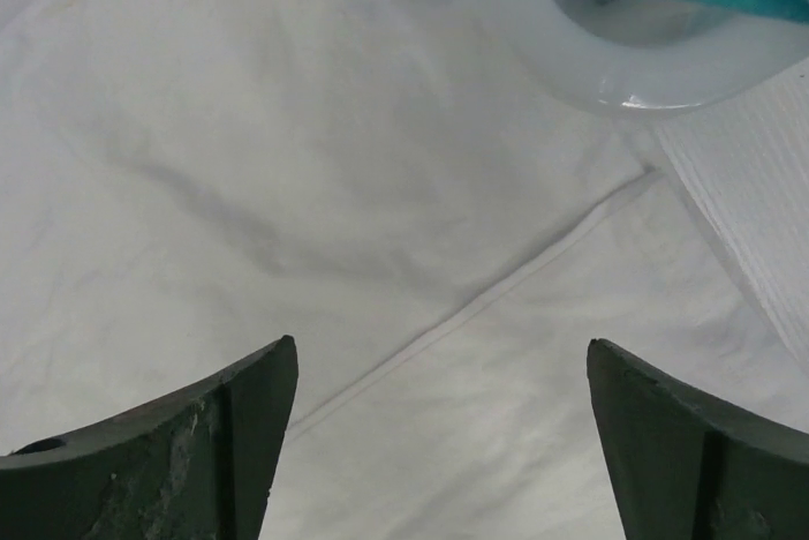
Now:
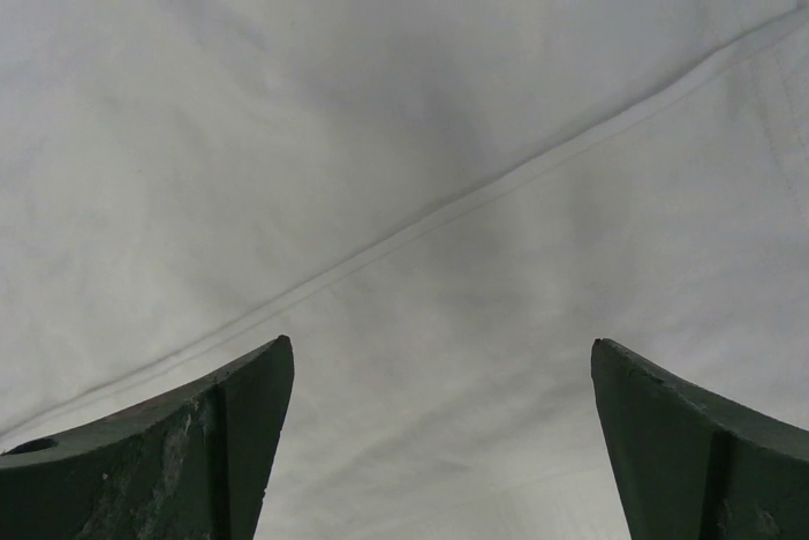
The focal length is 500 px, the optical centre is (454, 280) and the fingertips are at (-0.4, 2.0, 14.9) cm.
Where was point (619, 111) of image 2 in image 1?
[539, 251]
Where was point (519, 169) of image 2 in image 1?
[475, 299]
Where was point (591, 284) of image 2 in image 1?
[544, 377]
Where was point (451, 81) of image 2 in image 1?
[413, 243]
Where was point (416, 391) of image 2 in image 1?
[422, 479]
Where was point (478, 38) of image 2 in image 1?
[428, 212]
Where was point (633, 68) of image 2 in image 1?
[543, 222]
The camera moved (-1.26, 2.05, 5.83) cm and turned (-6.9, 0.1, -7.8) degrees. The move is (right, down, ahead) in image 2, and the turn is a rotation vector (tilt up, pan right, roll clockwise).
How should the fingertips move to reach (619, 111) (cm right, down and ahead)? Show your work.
Match in image 1: (539, 251)
Lens distortion: small
Without the rotation = (539, 251) rotated by (6.9, -0.1, 7.8) degrees = (547, 202)
Shift in y = 202 - 111 = 91 px
Pixels from centre = 202 - 280 = -78 px
Depth = (focal length * move down - pixels from centre * move ahead) / shift = (500 * 2.05 - (-78) * 5.83) / 91 = (1025 - (-454.74)) / 91 = 1479.74 / 91 = 16.3 cm
Right of the camera = (x - centre x) * depth / focal length = (619 - 454) * 16.3 / 500 = 5.4 cm
Down from the camera = (y - centre y) * depth / focal length = (111 - 280) * 16.3 / 500 = -5.5 cm
From the fingertips = (right, down, depth) - fingertips = (5.4, -5.5, 16.3) - (-0.4, 2.0, 14.9) = (5.8, -7.5, 1.4) cm
If I closed now, would that point be between the fingertips? no
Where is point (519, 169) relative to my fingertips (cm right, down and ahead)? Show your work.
Match in image 1: (475, 299)
Lens distortion: small
Without the rotation = (475, 299) rotated by (6.9, -0.1, 7.8) degrees = (475, 241)
Shift in y = 241 - 169 = 72 px
Pixels from centre = 241 - 280 = -39 px
Depth = (focal length * move down - pixels from centre * move ahead) / shift = (500 * 2.05 - (-39) * 5.83) / 72 = (1025 - (-227.37)) / 72 = 1252.37 / 72 = 17.4 cm
Right of the camera = (x - centre x) * depth / focal length = (519 - 454) * 17.4 / 500 = 2.3 cm
Down from the camera = (y - centre y) * depth / focal length = (169 - 280) * 17.4 / 500 = -3.9 cm
From the fingertips = (right, down, depth) - fingertips = (2.3, -3.9, 17.4) - (-0.4, 2.0, 14.9) = (2.7, -5.9, 2.5) cm
If I closed now, would that point be between the fingertips? no
